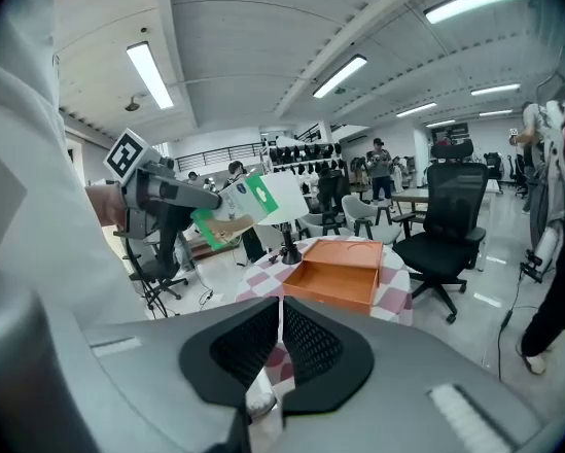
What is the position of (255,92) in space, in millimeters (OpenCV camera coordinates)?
(-523, -2577, 2404)

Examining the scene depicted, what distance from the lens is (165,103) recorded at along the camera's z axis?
1.469m

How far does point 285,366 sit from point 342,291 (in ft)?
0.891

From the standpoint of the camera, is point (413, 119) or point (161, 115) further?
point (413, 119)

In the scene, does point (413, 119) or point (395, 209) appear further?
point (413, 119)

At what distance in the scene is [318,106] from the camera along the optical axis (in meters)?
3.399

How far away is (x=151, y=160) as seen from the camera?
0.600ft

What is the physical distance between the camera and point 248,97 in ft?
8.271

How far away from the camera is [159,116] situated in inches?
88.10

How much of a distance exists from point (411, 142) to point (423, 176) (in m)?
1.352

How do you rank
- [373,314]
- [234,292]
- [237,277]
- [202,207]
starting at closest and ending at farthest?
[202,207] < [373,314] < [234,292] < [237,277]

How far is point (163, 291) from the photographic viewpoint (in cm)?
183.5

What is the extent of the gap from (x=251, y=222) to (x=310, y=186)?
343.0 centimetres

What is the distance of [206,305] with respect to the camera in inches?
58.84

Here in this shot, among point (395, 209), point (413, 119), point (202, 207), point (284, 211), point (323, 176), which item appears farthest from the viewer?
point (413, 119)

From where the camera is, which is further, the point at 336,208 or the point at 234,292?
the point at 336,208

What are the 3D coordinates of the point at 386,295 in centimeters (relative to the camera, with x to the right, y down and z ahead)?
(27.0, 18.2, 34.1)

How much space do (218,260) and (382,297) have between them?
8.867ft

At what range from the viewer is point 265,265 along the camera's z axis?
0.673 m

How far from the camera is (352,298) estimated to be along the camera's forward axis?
386 millimetres

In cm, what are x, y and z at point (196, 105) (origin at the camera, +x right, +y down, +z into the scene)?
(-163.1, -226.0, 225.0)

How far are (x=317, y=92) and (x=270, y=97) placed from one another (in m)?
1.081

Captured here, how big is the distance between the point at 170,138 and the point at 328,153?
3.805 metres
